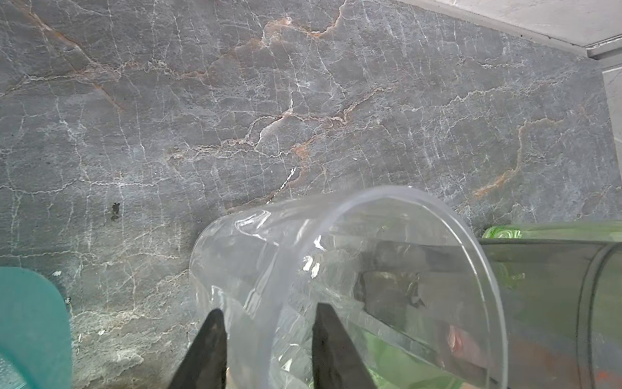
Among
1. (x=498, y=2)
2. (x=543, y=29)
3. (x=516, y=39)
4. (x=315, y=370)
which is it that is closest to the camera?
(x=315, y=370)

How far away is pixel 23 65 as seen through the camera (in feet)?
0.51

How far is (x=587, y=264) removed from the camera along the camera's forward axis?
15.5 cm

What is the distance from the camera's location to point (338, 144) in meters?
0.26

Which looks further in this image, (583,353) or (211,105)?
(211,105)

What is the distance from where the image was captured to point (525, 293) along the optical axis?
0.544 ft

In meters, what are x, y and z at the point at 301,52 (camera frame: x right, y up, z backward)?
(-0.008, 0.102, -0.244)

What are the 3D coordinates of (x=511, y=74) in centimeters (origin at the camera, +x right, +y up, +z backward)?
(21.7, 12.6, -38.2)

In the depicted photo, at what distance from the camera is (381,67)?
28.5 cm

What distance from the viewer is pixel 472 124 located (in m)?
0.34

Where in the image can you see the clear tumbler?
(311, 248)

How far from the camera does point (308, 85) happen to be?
0.25 m

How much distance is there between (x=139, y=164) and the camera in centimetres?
18.7

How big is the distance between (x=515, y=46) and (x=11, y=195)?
0.47 metres

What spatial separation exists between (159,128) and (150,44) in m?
0.05

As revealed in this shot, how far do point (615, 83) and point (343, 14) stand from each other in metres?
0.48

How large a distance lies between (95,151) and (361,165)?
7.36 inches

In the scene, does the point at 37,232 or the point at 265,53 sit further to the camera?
the point at 265,53
